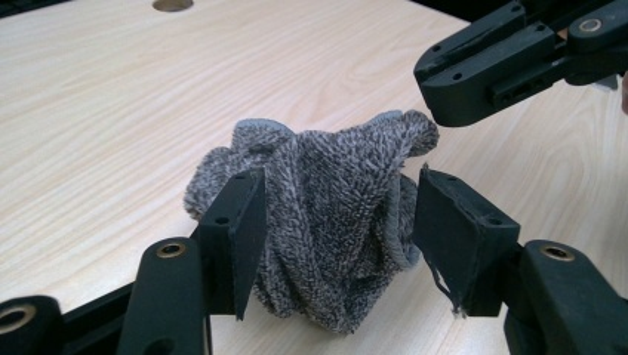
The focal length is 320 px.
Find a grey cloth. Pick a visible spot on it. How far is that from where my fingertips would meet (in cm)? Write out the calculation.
Where the fingertips would meet: at (341, 199), depth ≈ 11.4 cm
Grey cloth: at (341, 195), depth ≈ 12.4 cm
Ahead = object depth - fingertip depth = 12.4 - 11.4 = 1.0 cm
Right of the fingertips ≈ 0.1 cm
Down from the fingertips ≈ 0.0 cm
Distance = √(ahead² + right² + down²) = √(1.0² + 0.1² + 0.0²) = 1.0 cm
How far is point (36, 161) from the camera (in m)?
0.229
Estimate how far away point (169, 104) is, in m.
0.279
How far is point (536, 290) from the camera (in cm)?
6.0
